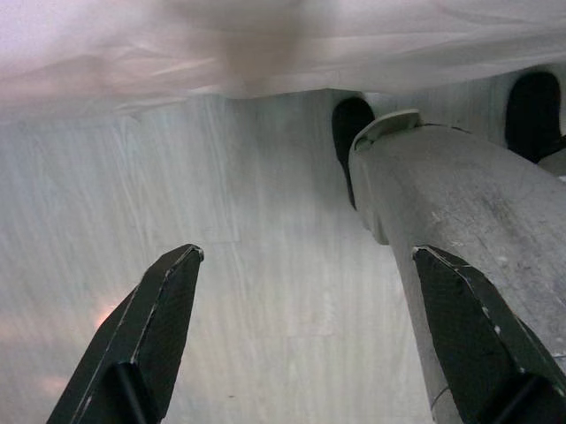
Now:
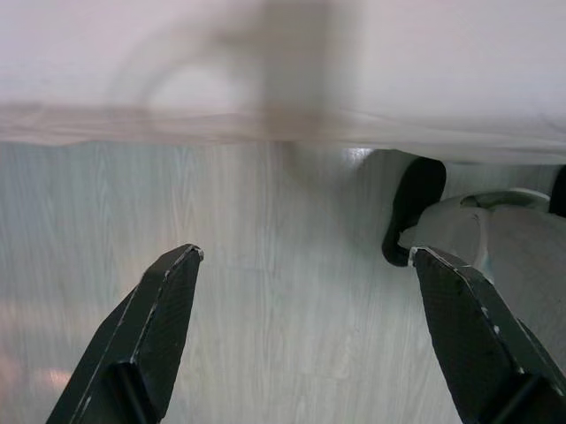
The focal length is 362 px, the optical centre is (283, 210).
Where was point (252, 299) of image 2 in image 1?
[224, 271]
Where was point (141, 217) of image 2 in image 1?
[94, 206]
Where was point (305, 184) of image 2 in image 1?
[255, 144]
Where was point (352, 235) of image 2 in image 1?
[312, 190]
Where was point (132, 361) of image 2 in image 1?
on the gripper
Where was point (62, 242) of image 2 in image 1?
[18, 246]
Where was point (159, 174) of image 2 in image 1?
[102, 158]
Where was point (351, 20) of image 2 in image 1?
out of view
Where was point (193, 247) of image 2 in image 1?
on the gripper
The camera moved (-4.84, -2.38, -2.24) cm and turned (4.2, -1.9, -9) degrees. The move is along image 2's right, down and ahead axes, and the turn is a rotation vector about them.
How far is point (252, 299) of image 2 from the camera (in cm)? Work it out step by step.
Match in image 1: (224, 271)
Lens distortion: small
Without the rotation = (224, 271) rotated by (-4.2, 1.9, 9) degrees = (225, 289)
Disparity in x = 225 - 252 = -27 px
Pixels from centre = 225 - 283 = -58 px
Depth = (focal length · move right - pixels from centre · move ahead) / disparity = (362 · (-4.84) - (-58) · (-2.24)) / (-27) = (-1752.08 - 129.92) / (-27) = -1882 / (-27) = 69.7 cm
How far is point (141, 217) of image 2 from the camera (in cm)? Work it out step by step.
Match in image 1: (94, 206)
Lens distortion: small
Without the rotation = (94, 206) rotated by (-4.2, 1.9, 9) degrees = (110, 204)
Disparity in x = 110 - 141 = -31 px
Pixels from centre = 110 - 283 = -173 px
Depth = (focal length · move right - pixels from centre · move ahead) / disparity = (362 · (-4.84) - (-173) · (-2.24)) / (-31) = (-1752.08 - 387.52) / (-31) = -2139.6 / (-31) = 69.0 cm
